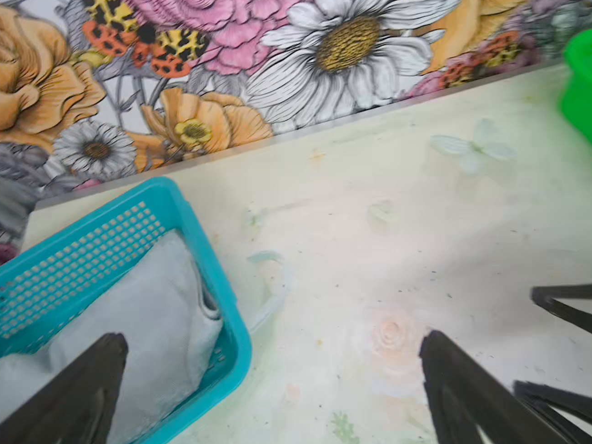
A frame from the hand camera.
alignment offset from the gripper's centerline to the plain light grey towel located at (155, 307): Left: 0.16 metres / down: 0.25 metres.
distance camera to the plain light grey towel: 0.42 metres.
